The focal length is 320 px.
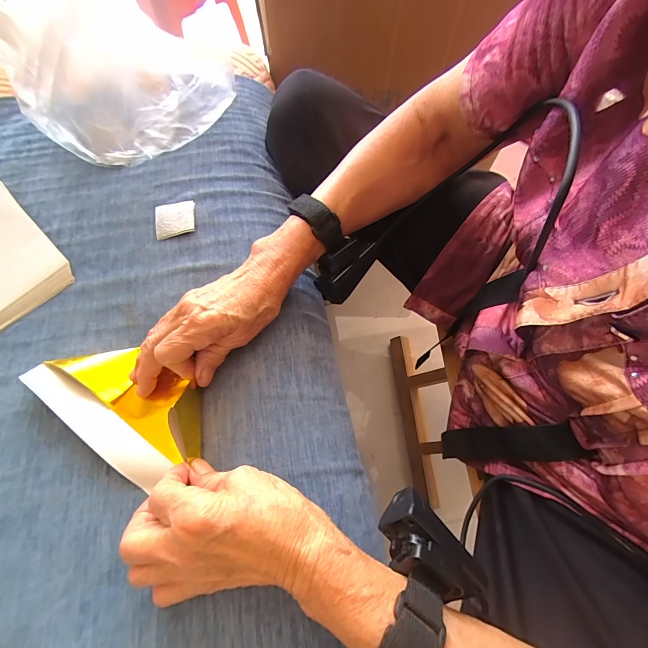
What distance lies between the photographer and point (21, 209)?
365 millimetres

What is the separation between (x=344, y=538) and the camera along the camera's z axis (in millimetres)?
200

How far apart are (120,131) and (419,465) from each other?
0.67m

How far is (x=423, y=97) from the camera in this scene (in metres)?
0.29

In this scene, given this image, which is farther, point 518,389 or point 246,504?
point 518,389

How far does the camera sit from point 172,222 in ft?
1.14

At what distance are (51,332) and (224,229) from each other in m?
0.20

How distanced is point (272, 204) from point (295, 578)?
34.9 cm

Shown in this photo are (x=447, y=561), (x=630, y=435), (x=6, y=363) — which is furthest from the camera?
(x=6, y=363)

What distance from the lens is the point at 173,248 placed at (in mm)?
342

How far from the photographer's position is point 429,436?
606 mm

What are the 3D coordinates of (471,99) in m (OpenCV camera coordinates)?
(0.119, -0.181, 0.255)

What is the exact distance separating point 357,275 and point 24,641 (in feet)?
1.23

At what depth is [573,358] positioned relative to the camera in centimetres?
20.7

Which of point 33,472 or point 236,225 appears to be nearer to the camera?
point 33,472

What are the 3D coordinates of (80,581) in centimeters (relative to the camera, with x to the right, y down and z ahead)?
(-17.9, 18.9, 23.2)

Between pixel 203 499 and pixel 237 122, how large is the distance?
1.413 feet

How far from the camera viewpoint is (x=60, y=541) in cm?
24.2

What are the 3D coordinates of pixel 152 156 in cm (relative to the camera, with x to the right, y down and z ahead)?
(-20.6, -20.1, 37.9)

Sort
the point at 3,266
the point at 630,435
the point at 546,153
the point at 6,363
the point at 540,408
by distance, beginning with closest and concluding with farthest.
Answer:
the point at 630,435 < the point at 546,153 < the point at 540,408 < the point at 6,363 < the point at 3,266

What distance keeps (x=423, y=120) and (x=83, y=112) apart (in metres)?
0.34

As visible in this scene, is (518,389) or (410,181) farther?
(410,181)

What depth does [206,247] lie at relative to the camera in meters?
0.34
